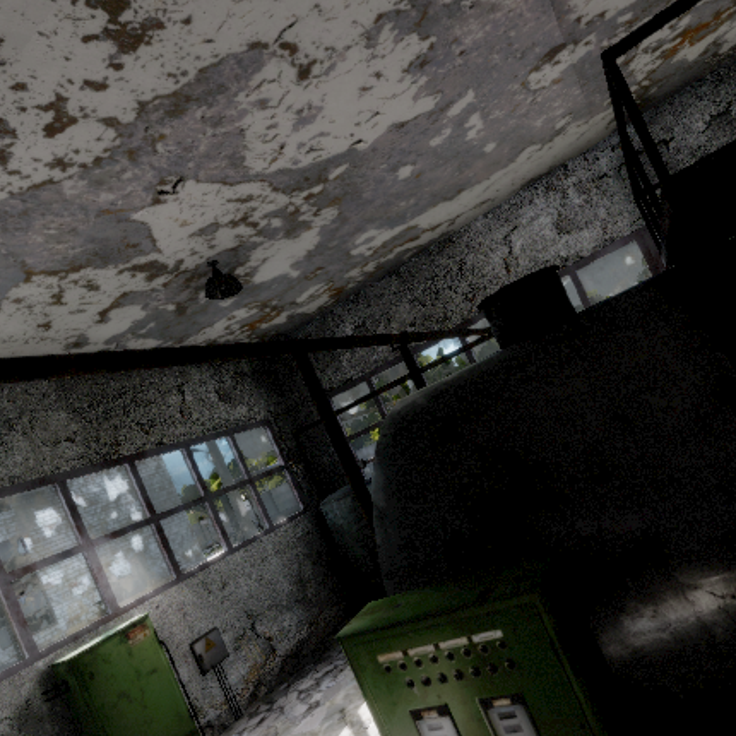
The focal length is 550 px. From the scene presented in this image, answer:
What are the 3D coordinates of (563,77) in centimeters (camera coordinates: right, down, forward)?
(268, -388, 768)

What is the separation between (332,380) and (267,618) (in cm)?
574

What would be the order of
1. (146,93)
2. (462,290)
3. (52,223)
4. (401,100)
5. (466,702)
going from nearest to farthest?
(466,702), (146,93), (52,223), (401,100), (462,290)

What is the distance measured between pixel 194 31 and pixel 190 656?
9.00 metres

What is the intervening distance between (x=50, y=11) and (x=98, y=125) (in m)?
1.15

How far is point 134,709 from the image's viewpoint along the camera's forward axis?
7636 millimetres

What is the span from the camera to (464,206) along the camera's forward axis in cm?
1079

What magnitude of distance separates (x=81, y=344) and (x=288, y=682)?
7098 mm

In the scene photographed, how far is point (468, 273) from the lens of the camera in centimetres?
1194

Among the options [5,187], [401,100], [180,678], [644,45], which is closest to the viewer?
[5,187]

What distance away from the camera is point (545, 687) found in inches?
102

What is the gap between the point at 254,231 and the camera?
8.12 meters

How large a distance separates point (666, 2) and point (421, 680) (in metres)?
8.15

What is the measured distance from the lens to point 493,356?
4609 millimetres

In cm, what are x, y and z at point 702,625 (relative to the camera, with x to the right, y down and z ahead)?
(180, 139, 274)

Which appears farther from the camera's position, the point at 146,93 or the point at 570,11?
the point at 570,11

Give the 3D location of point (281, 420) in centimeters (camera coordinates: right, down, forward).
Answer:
(-215, 138, 1392)

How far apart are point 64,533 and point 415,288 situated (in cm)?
2898

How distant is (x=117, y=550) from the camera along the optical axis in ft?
110

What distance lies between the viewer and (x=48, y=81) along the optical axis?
4.44 metres

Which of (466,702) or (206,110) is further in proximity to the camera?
(206,110)

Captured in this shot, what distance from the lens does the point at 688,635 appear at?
9.11 feet

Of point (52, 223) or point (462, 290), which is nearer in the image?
point (52, 223)
